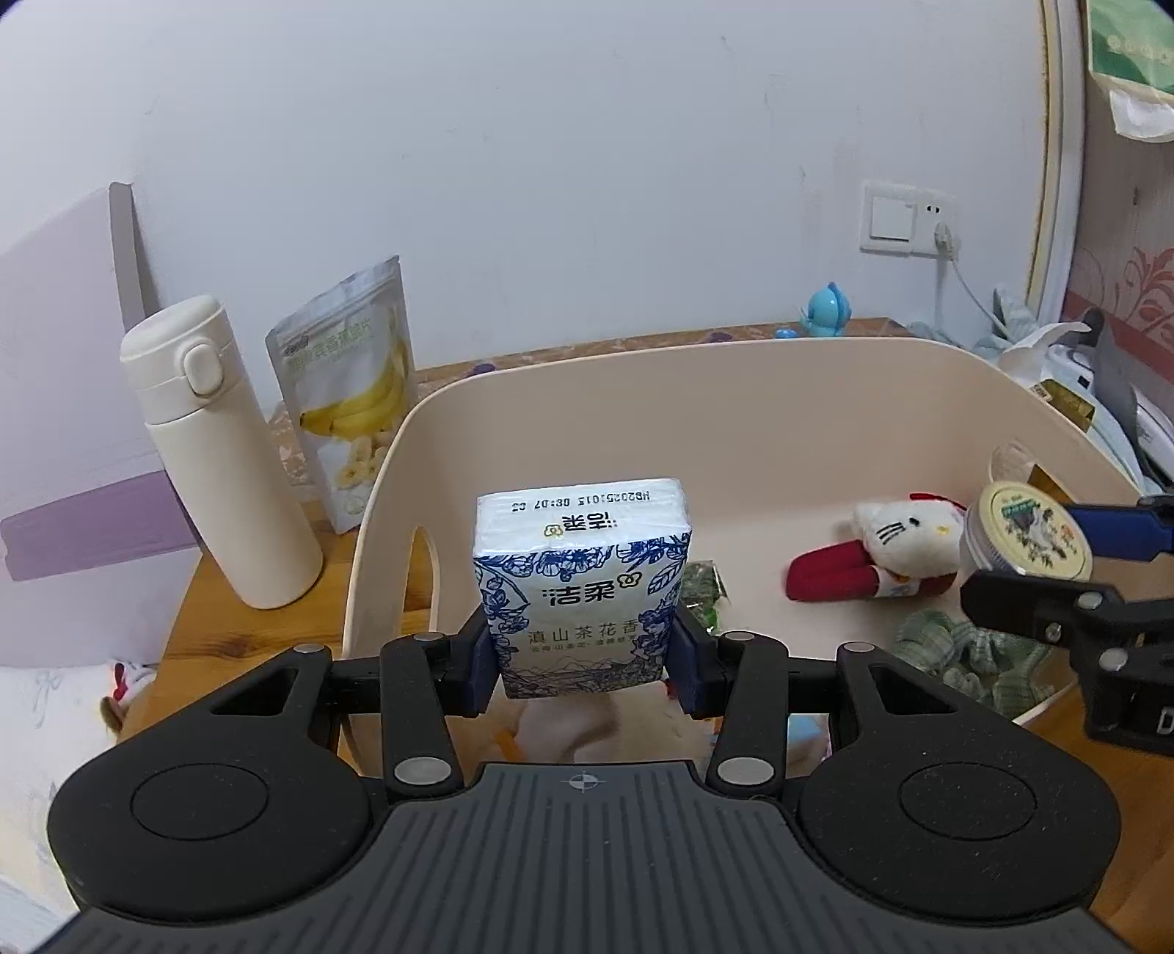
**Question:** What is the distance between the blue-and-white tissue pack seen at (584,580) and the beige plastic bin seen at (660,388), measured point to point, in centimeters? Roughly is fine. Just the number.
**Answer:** 17

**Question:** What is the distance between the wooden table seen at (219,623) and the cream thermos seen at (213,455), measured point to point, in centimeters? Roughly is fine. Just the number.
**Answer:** 12

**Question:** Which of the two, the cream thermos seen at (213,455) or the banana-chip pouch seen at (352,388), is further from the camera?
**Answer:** banana-chip pouch

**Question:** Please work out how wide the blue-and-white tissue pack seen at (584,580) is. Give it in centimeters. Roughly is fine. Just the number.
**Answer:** 4

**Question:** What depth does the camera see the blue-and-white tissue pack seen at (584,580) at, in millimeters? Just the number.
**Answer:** 113

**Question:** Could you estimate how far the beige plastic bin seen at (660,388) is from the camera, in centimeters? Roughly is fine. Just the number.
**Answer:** 26

